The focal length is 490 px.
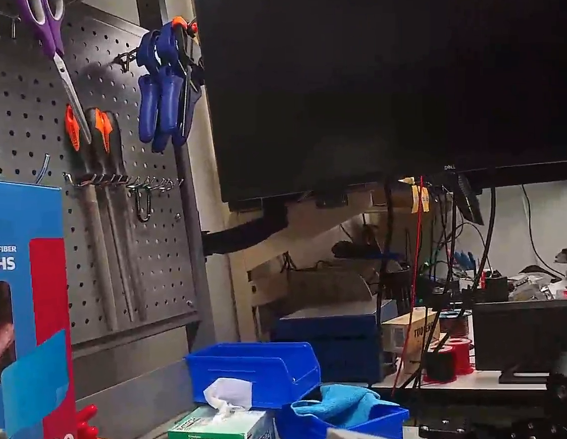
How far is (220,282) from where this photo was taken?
44.91 inches

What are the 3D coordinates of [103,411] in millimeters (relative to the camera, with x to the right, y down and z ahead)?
(-222, 244, 575)

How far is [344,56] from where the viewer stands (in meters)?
0.685

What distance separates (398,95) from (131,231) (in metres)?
0.410

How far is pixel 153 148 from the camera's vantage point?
2.439 ft

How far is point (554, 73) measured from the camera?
2.401 feet

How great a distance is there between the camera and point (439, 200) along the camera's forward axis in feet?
5.769

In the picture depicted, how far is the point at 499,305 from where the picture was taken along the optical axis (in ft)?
3.208

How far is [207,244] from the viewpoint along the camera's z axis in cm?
89.8

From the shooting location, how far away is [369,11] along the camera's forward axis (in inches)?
27.26

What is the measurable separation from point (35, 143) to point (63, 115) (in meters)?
0.072

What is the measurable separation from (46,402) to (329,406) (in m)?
0.448

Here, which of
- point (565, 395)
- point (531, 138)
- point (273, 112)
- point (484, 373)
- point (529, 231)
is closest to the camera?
point (565, 395)

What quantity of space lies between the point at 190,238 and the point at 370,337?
0.420 meters

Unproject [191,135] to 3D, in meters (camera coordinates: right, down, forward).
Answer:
(-0.199, -0.195, 1.133)

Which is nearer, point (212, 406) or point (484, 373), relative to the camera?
point (212, 406)

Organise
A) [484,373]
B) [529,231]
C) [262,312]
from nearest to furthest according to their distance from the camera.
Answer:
[484,373], [262,312], [529,231]

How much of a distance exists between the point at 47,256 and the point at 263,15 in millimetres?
456

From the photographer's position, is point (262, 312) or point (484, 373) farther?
point (262, 312)

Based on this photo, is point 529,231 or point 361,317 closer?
point 361,317

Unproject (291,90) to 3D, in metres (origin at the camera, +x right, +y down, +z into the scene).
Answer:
(0.013, -0.168, 0.673)

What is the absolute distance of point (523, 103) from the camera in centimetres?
72.4

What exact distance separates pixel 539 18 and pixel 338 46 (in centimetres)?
29.8
